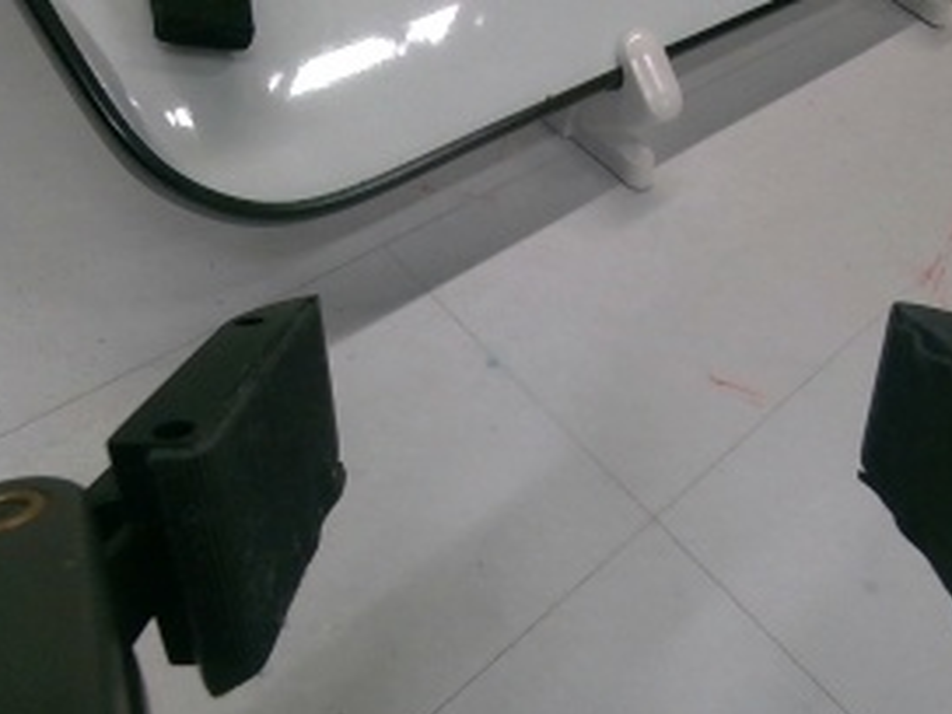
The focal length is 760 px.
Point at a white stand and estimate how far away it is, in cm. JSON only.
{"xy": [603, 124], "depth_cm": 20.2}
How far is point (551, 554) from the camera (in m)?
0.149
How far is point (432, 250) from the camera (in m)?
0.187
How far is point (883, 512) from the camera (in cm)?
16.8
